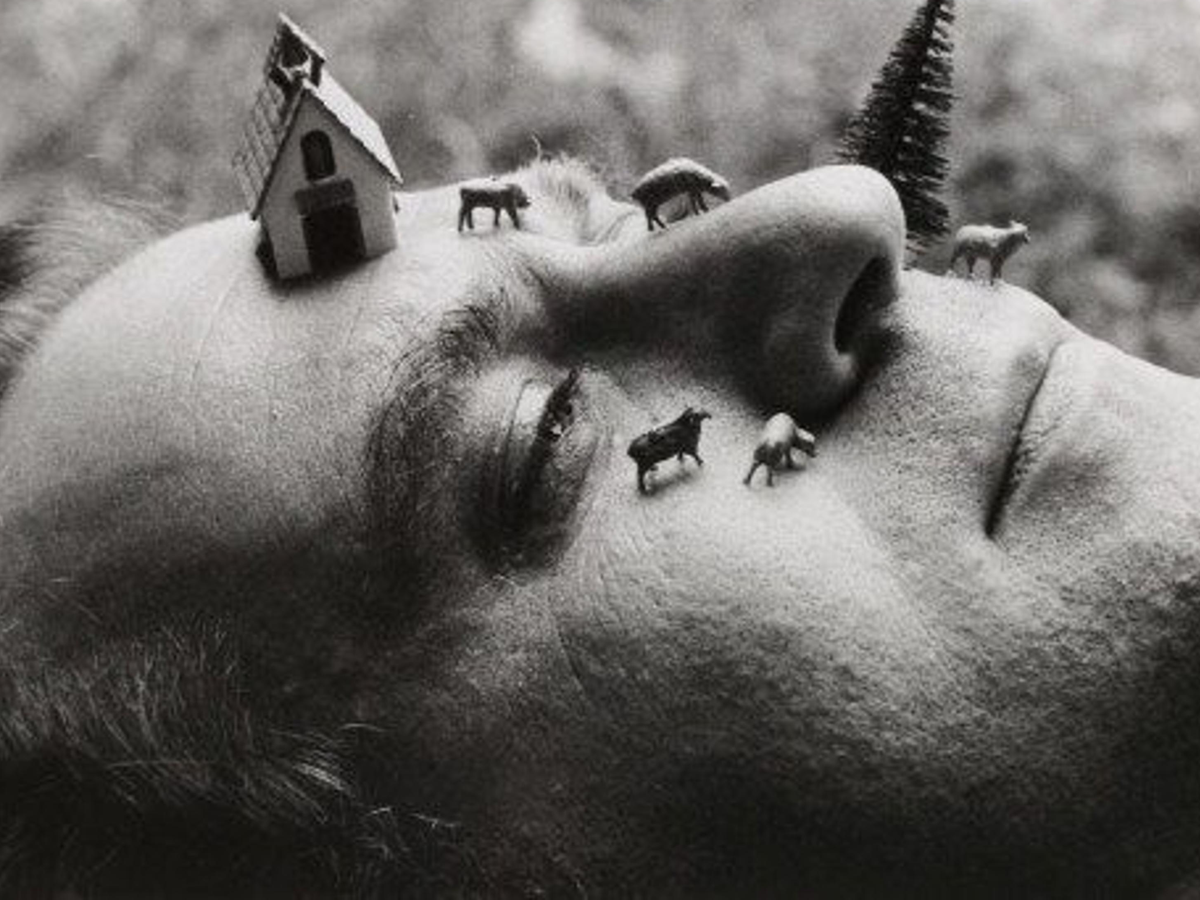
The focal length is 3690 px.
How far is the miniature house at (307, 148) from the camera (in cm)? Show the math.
Edge pixels: (278, 14), (355, 267)
Real size ≈ 3.9 cm
Size in the image = √((355 - 278)² + (267 - 14)²) = 264 px
Depth = focal length × real size / size in the image = 3690 × 3.9 / 264 = 54.5 cm
